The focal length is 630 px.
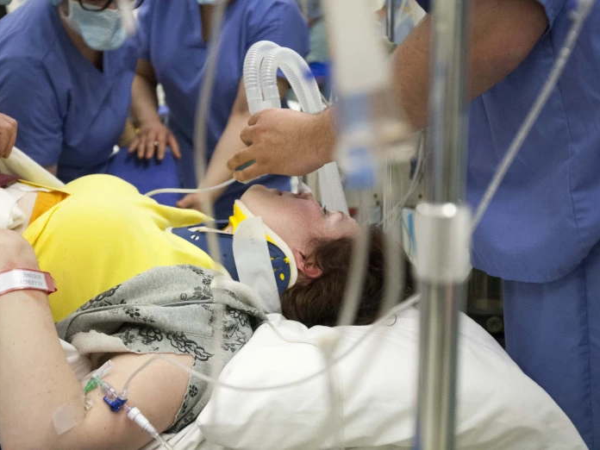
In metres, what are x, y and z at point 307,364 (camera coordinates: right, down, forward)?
(0.01, 0.25, 1.15)

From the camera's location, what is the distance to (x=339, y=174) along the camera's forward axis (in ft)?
5.35

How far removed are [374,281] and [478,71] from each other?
68cm

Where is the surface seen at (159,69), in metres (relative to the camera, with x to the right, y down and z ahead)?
(-0.52, -0.57, 2.32)

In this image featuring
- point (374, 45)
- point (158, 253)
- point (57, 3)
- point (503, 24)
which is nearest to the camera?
point (374, 45)

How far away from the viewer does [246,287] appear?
1366 mm

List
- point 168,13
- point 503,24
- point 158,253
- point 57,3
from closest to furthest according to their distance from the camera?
point 503,24, point 158,253, point 57,3, point 168,13

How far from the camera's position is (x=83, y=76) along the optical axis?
2.05m

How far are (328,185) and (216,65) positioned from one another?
2.51ft

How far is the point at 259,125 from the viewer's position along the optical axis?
1332 mm

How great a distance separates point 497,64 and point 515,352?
620 mm

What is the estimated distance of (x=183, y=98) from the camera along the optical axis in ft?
7.69

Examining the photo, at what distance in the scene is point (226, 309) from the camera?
1.32 m

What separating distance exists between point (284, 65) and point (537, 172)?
74cm

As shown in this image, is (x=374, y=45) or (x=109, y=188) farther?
(x=109, y=188)

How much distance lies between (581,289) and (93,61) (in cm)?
169

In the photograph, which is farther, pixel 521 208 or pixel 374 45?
pixel 521 208

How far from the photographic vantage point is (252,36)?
219cm

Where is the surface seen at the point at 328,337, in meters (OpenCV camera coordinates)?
(0.03, 0.14, 0.76)

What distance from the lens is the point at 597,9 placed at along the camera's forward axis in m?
0.89

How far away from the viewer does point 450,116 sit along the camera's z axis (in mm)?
498

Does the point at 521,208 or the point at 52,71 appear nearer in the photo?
the point at 521,208

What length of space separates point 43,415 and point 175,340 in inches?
10.4
